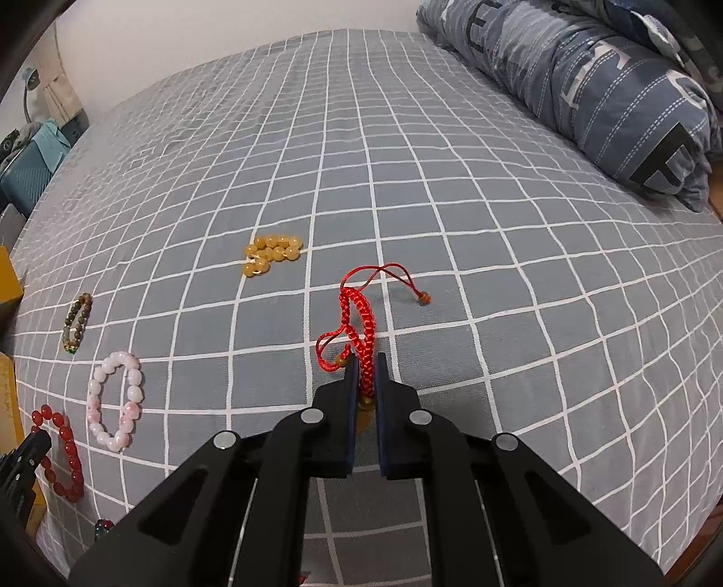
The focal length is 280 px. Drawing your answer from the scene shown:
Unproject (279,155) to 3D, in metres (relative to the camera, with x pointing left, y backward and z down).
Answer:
(0.105, -0.287, -0.163)

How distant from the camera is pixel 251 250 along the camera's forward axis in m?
0.194

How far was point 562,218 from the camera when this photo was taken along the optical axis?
8.09 inches

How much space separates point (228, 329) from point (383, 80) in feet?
1.805

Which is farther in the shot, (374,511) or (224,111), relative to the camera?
(224,111)

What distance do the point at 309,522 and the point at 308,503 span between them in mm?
11

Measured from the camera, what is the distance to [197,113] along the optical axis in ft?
1.398

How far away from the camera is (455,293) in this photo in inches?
6.76

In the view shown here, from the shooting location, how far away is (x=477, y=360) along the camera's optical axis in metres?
0.149

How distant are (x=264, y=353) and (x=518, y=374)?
0.151 metres

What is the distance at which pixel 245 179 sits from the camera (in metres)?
0.262

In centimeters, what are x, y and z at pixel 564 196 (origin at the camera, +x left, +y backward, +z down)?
(-20.5, -22.5, -10.2)

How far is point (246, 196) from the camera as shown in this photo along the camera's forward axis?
242 mm

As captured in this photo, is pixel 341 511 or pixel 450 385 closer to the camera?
pixel 341 511

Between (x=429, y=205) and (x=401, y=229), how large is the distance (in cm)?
3.9

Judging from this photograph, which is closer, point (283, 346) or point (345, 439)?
point (345, 439)

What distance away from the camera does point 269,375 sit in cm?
14.7
